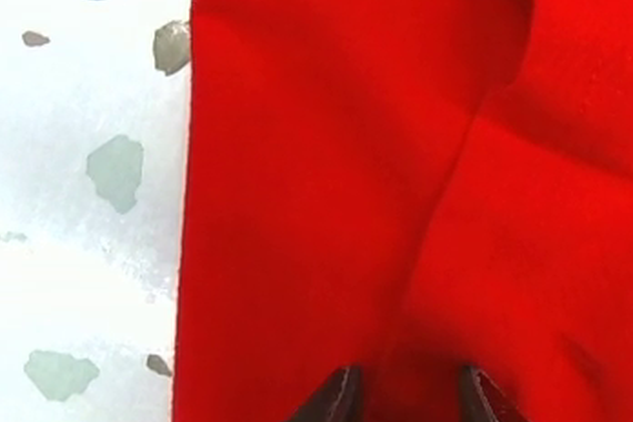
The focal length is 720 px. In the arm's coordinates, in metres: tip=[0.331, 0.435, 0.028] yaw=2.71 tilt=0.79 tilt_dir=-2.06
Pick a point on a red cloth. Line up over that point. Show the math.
Red cloth: pixel (612, 130)
Where the gripper would land: (407, 384)
Offset right in the image ~ 0.039 m
Offset up in the image ~ 0.052 m
Image right, in the arm's axes = (cos(yaw), sin(yaw)) = (cos(2.71), sin(2.71)) = (-0.908, 0.418)
Image up, in the arm's axes = (-sin(yaw), cos(yaw)) = (-0.418, -0.908)
Move = offset right * image right + offset up * image up = 0.039 * (-0.908, 0.418) + 0.052 * (-0.418, -0.908) = (-0.057, -0.031) m
Target = tip + move = (0.331, 0.435) + (-0.057, -0.031) = (0.274, 0.404) m
Length of the move = sqrt((-0.057)**2 + (-0.031)**2) = 0.065 m
Already lined up (within 0.02 m)? 0.065 >= 0.02, so no
